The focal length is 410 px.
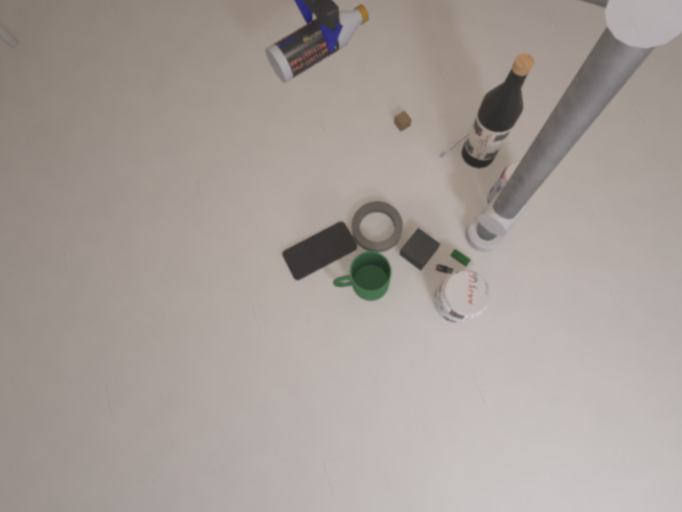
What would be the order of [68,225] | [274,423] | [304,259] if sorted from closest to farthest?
[274,423]
[304,259]
[68,225]

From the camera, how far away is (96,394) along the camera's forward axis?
849 mm

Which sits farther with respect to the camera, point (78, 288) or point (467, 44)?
point (467, 44)

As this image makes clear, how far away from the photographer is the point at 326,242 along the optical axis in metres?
0.890

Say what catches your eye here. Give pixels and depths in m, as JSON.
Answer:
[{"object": "bottle", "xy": [311, 44], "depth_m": 0.677}, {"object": "phone", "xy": [319, 250], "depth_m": 0.886}, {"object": "mug", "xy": [367, 275], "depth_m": 0.869}]

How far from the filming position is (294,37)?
0.674m

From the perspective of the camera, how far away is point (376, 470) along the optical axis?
2.550 feet

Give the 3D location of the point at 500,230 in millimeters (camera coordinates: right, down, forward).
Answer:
(291, -47, 735)

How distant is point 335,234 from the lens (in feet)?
2.932

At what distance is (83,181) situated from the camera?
0.981 m

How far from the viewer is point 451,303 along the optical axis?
73.4cm

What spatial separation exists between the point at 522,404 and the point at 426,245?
1.157 ft

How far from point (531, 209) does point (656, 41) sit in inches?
23.77

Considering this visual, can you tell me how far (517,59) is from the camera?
641 millimetres

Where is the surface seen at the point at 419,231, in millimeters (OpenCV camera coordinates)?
(165, -51, 844)

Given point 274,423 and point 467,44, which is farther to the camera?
point 467,44

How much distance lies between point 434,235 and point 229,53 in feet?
2.346

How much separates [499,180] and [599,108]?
39.3 cm
